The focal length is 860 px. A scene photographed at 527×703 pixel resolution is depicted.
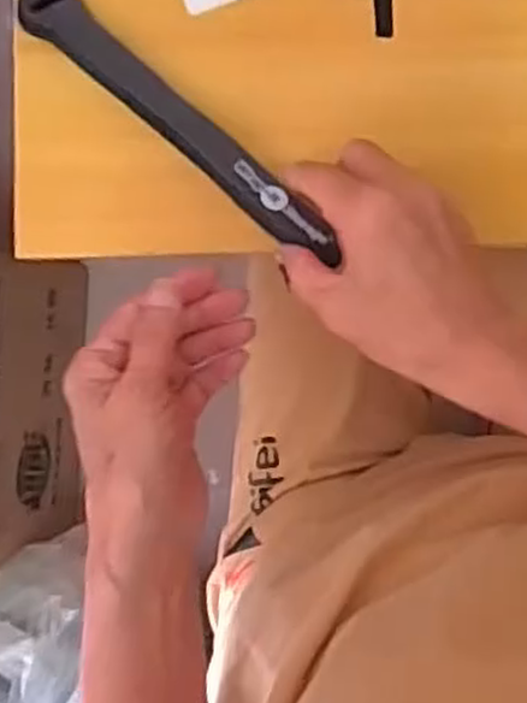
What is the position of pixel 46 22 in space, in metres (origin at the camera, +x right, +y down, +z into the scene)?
(-0.102, -0.160, 0.429)

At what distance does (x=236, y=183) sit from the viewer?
0.407m

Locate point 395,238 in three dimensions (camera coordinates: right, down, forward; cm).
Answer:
(5.3, -4.6, 34.0)

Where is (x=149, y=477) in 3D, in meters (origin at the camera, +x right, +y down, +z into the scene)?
(-0.044, 0.050, 0.368)

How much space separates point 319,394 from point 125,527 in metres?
0.169

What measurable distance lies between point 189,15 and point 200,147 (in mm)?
71

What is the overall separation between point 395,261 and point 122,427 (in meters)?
0.131

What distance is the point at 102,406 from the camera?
379mm

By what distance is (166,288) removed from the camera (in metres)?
0.397

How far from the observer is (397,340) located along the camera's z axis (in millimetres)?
343

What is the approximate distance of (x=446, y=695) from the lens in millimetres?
282

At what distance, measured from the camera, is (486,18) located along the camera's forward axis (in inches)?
16.03

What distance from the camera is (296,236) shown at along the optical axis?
400mm

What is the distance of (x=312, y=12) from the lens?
421 millimetres

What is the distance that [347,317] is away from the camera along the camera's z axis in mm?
354
